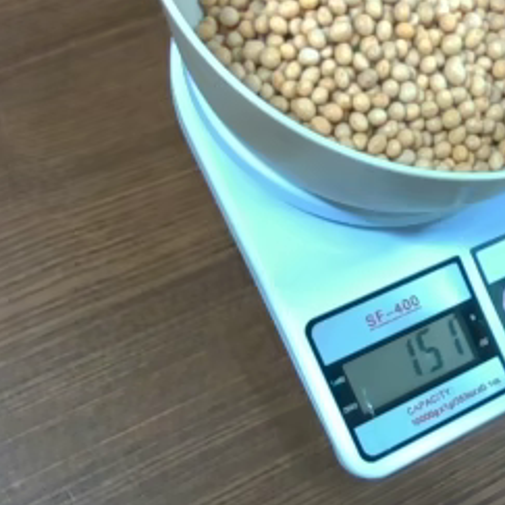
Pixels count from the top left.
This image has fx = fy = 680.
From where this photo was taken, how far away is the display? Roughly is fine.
Approx. 25 centimetres
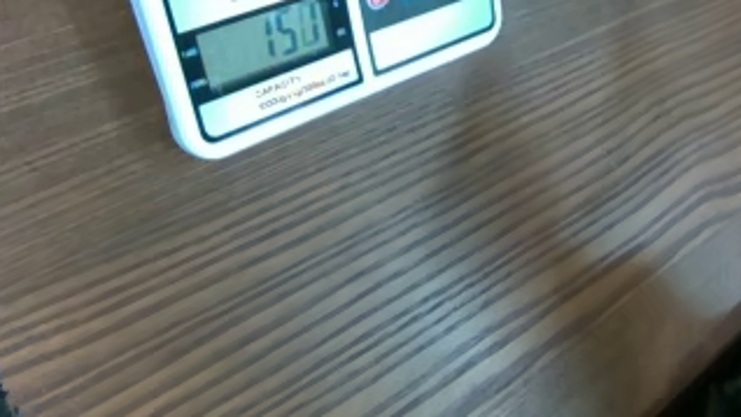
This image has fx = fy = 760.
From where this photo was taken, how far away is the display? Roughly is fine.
Approx. 26 centimetres
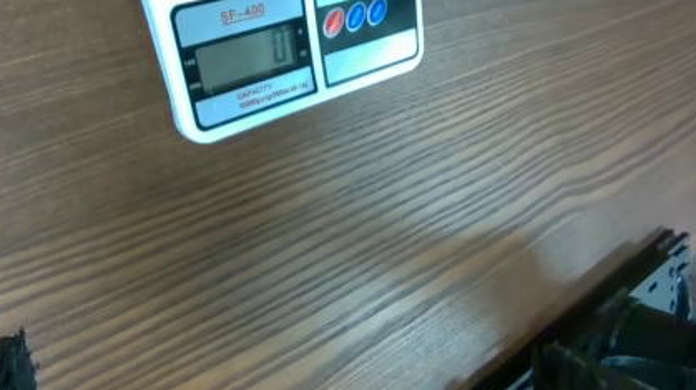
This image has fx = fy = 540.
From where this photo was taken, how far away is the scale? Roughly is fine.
Approx. 25 centimetres
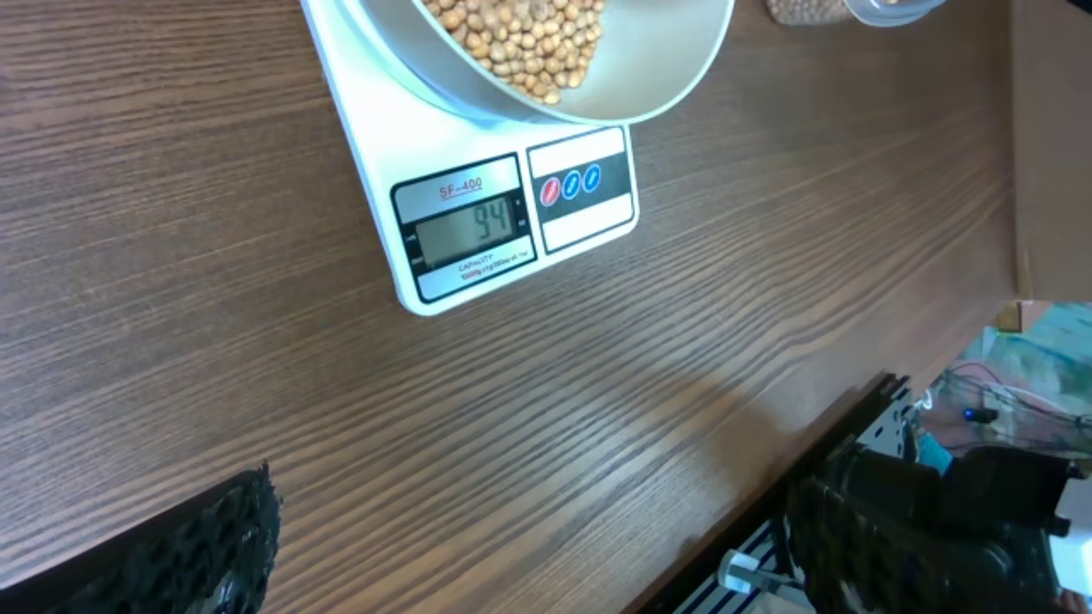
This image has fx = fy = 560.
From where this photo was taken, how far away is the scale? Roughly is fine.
Approx. 27 centimetres
